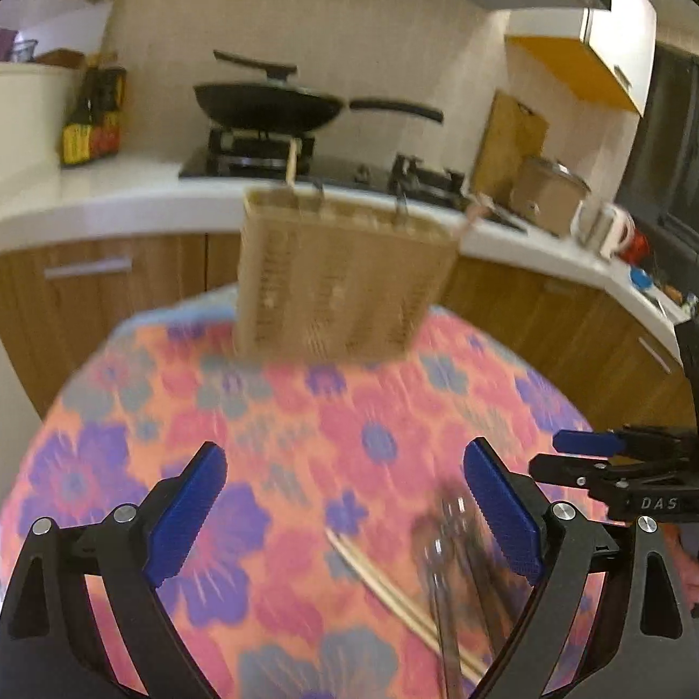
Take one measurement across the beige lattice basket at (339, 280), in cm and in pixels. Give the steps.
Actual size ~ 15.4 cm
Edges: (339, 360), (357, 203)
Apparent size = sqrt((357 - 339)**2 + (360 - 203)**2) = 158 px
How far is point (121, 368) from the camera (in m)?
0.250
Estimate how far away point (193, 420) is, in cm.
23.9
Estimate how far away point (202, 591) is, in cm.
14.8
